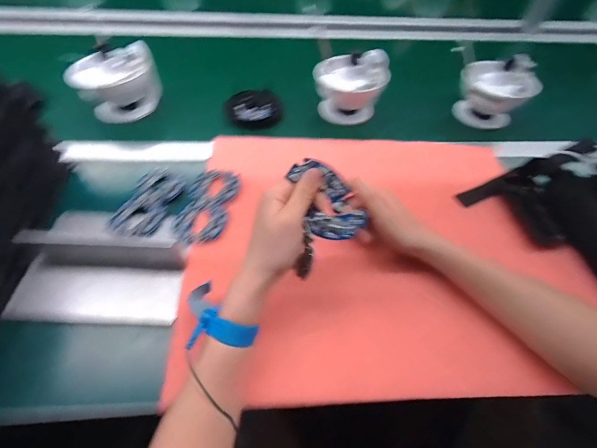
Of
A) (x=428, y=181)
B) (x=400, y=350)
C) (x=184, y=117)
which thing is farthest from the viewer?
(x=184, y=117)

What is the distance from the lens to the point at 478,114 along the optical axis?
23.24 inches

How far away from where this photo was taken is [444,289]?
371mm

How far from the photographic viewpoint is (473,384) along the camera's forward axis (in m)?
0.333

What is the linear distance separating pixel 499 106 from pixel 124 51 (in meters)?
0.644

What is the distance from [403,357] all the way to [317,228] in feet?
0.603

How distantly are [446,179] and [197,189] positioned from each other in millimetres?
430

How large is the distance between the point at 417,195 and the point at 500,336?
0.309 m

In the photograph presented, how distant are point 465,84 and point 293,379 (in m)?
0.570

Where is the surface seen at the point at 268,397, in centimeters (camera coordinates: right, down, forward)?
(-3.0, 17.2, 31.1)

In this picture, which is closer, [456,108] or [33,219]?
[33,219]

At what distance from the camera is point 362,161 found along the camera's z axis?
57.2cm

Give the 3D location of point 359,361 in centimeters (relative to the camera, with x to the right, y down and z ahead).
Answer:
(6.7, 15.2, 34.7)

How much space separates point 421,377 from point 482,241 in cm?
23.2

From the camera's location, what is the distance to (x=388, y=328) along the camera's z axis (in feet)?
1.196

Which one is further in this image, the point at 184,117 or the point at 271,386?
the point at 184,117

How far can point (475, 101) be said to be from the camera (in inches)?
22.20

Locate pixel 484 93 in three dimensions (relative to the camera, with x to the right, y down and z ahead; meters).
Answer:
(0.316, -0.222, 0.532)

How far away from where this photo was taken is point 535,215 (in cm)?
44.0

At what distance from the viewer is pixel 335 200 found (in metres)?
0.300

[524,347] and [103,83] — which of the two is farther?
[103,83]

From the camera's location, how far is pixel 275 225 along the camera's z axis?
274 millimetres

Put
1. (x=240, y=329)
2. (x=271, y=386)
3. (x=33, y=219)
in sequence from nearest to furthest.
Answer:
(x=240, y=329) < (x=271, y=386) < (x=33, y=219)
